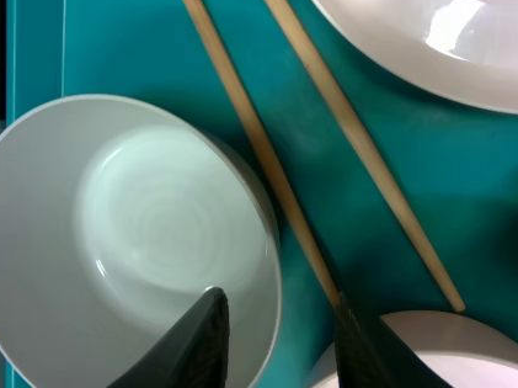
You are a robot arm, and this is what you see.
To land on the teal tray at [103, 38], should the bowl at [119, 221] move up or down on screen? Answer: up
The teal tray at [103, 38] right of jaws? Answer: No
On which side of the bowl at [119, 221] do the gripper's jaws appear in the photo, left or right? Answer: right
